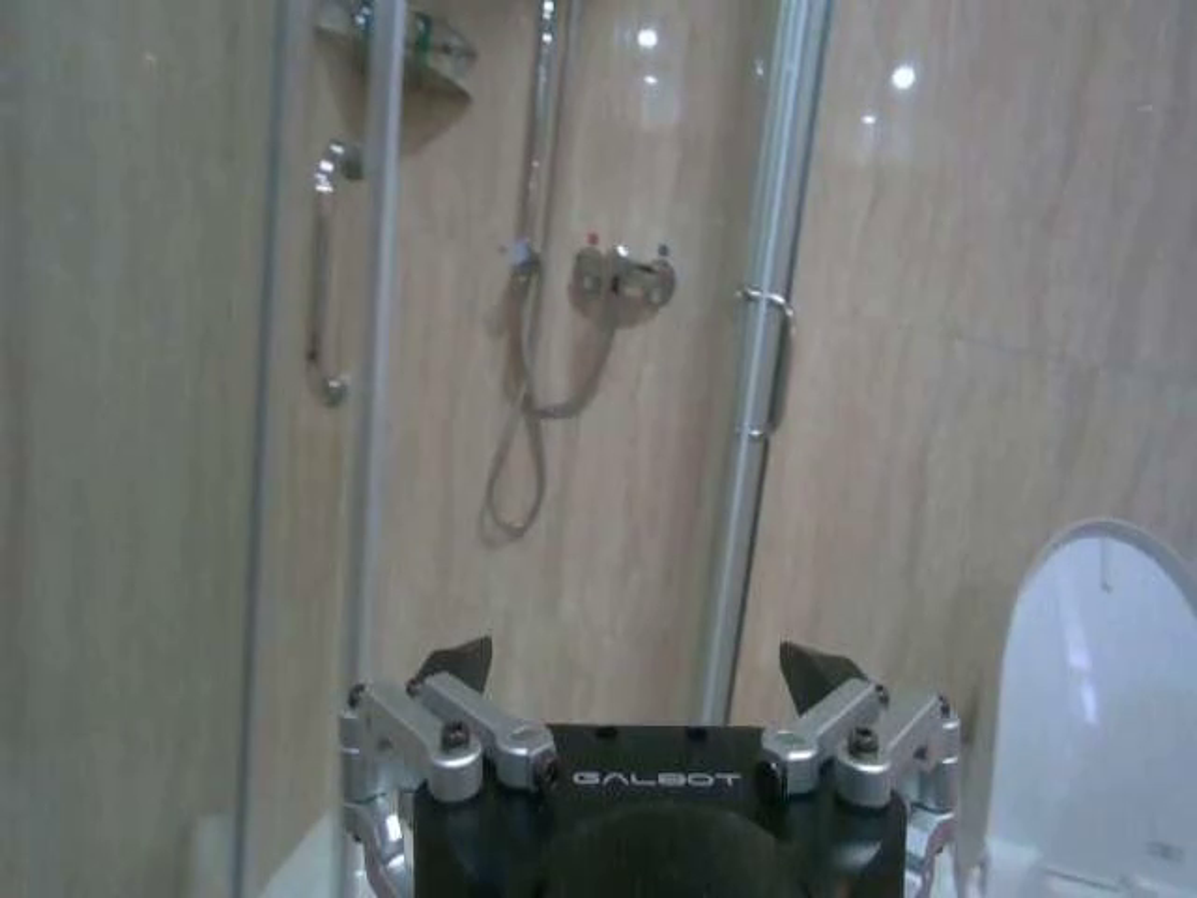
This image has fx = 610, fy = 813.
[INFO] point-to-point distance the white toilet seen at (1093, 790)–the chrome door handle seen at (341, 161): 1144 mm
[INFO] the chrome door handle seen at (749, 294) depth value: 833 mm
